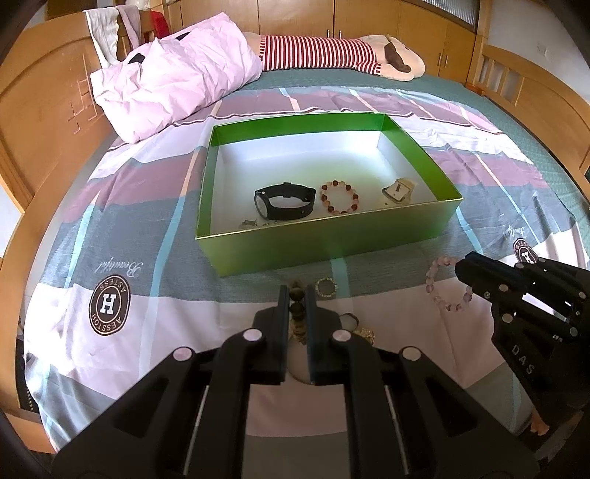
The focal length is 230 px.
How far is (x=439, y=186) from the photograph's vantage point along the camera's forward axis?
231 mm

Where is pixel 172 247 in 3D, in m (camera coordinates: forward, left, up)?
(0.246, 0.147, -0.015)

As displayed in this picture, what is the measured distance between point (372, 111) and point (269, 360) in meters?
0.574

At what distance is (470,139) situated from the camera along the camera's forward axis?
0.430m

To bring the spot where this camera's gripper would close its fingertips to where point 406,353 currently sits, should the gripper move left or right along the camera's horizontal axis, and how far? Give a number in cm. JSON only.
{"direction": "right", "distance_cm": 4.1}

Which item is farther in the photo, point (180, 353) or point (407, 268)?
point (407, 268)

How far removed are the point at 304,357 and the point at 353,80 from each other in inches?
32.81

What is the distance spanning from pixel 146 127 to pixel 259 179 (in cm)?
35.1

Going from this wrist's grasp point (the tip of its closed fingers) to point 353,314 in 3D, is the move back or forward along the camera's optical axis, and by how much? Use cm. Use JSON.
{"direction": "forward", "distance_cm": 6.9}

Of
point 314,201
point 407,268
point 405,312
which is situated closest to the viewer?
point 405,312

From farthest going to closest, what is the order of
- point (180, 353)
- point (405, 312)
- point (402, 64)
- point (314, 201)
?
point (402, 64), point (314, 201), point (405, 312), point (180, 353)

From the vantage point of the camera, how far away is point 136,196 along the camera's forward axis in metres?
0.303

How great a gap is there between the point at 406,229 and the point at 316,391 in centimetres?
17.8

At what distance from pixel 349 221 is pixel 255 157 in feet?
0.702

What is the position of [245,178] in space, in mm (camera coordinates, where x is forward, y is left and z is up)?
(313, 71, 80)

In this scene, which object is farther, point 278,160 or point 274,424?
point 278,160

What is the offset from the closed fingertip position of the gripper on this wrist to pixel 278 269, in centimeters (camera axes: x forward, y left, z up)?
(9.8, 1.7, -0.1)

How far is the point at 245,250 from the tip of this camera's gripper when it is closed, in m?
0.077

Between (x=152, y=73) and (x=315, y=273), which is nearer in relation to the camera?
(x=315, y=273)

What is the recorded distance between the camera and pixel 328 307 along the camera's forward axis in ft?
0.671

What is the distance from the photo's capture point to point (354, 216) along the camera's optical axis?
182mm

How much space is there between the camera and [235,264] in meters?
0.208

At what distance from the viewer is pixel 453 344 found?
0.170 m

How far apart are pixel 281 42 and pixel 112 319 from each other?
1.027 meters

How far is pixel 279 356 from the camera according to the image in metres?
0.072

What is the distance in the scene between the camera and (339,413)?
0.143 meters

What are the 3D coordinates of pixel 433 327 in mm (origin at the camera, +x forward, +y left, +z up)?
(184, -141, -94)
